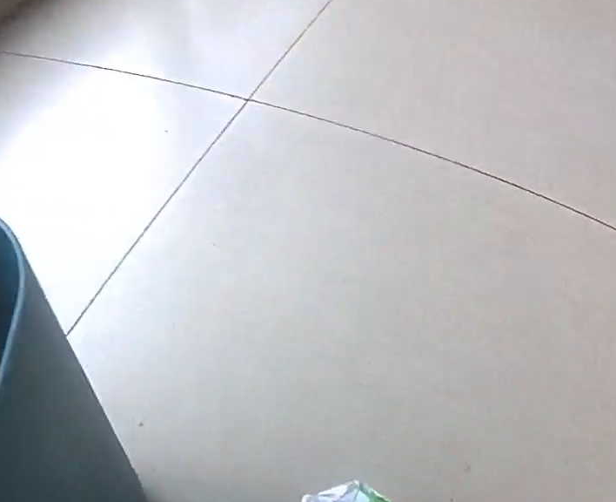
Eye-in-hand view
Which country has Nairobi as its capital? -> Nairobi is the capital of Kenya.
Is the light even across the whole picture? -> No, there is a bright glare towards the upper left, while the rest is dimmer.
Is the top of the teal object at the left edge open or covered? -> The top of the teal object looks open.
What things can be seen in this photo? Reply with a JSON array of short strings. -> ["pale tiled floor", "teal bin-like object", "white and green crumpled item"]
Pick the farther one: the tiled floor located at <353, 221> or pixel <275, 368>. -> the tiled floor located at <353, 221>
